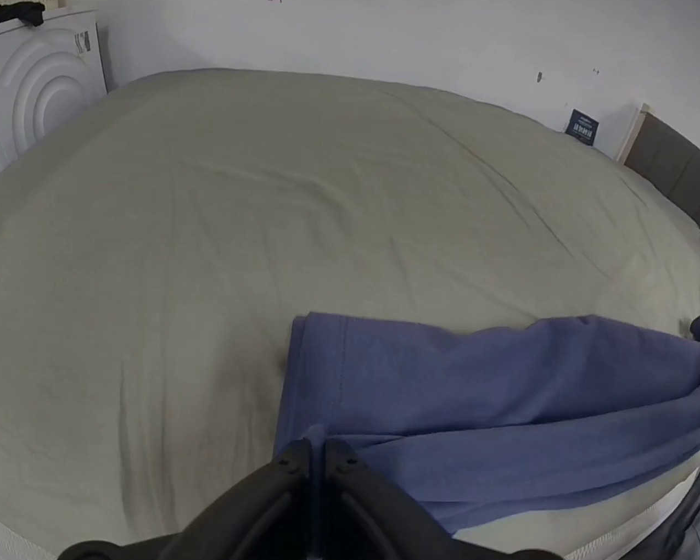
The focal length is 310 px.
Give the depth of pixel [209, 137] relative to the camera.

About 362 mm.

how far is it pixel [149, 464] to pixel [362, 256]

Best guess: 192 mm.

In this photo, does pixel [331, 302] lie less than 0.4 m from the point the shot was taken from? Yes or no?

yes

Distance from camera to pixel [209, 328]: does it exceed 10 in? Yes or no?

no

